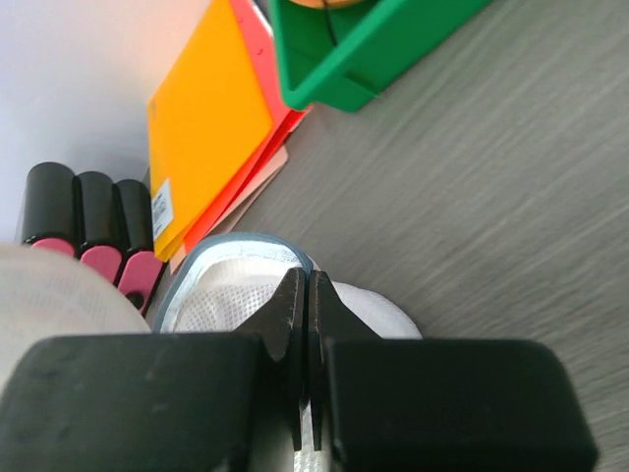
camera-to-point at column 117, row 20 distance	534 mm
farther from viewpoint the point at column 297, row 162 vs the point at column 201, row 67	the point at column 201, row 67
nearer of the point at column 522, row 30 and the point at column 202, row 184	the point at column 522, row 30
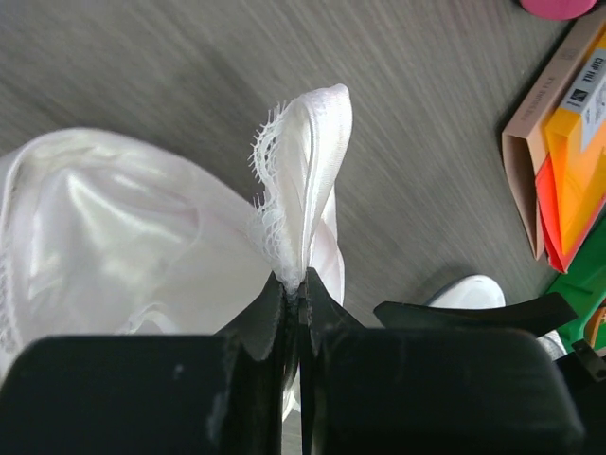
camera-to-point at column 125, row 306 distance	187 mm
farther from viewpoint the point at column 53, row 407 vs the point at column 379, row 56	the point at column 379, row 56
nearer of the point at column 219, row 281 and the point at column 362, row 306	the point at column 219, row 281
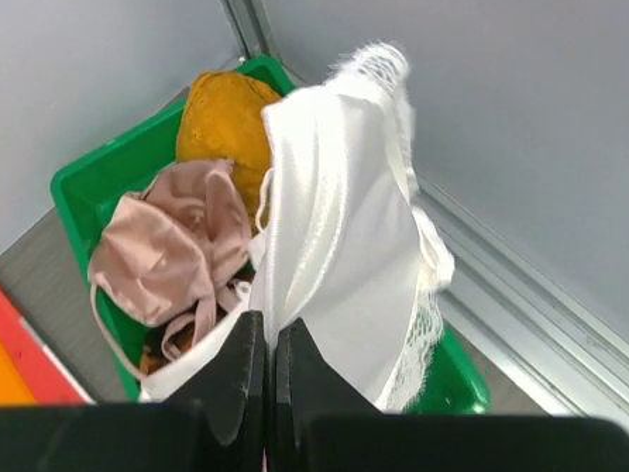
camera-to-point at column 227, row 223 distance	477 mm
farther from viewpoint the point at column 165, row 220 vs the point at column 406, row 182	the point at column 165, row 220
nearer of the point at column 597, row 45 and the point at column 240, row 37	the point at column 597, row 45
